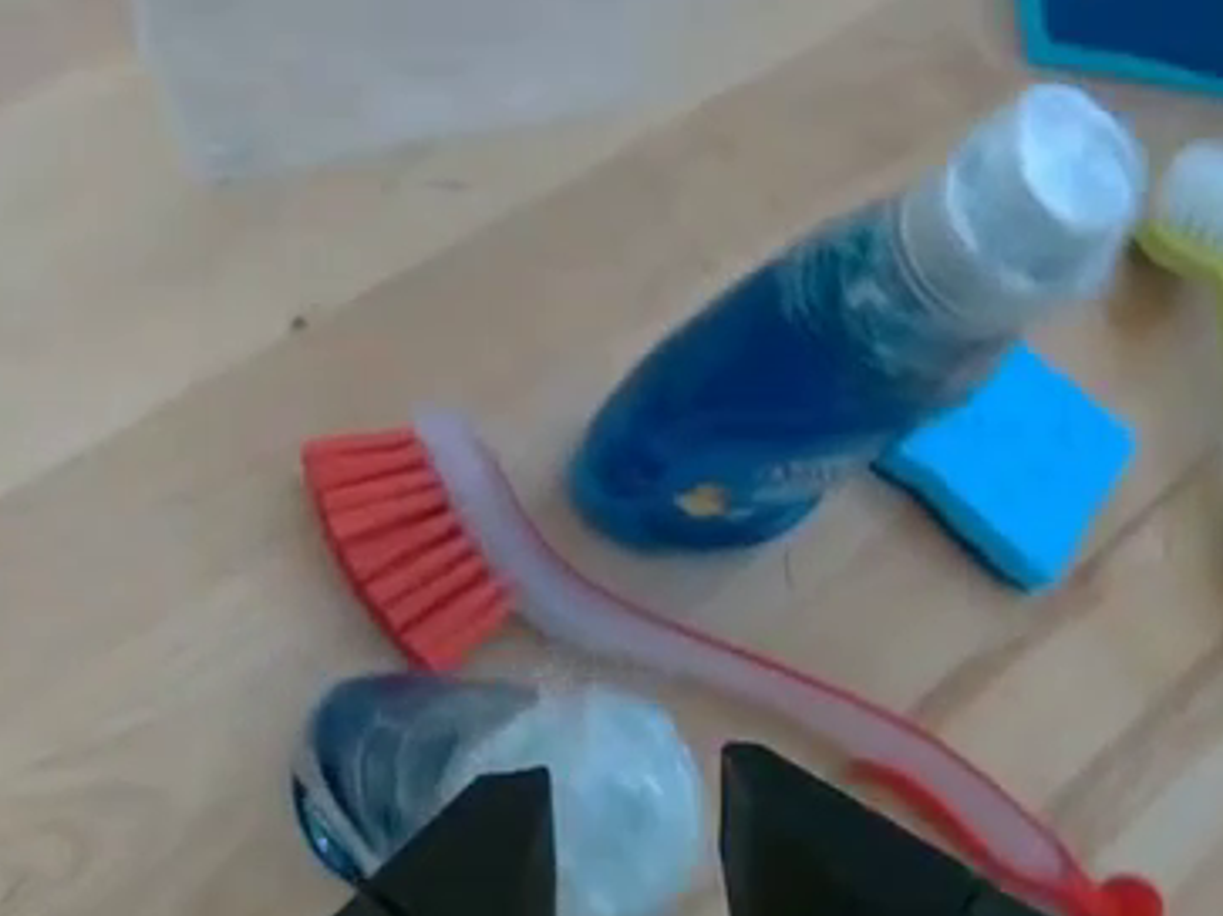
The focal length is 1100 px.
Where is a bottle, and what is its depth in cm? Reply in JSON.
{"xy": [857, 335], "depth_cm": 18.9}
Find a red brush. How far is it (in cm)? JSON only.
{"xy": [453, 564], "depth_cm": 27.4}
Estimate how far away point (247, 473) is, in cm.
28.7
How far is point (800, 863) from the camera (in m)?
0.081
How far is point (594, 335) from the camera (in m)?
0.318
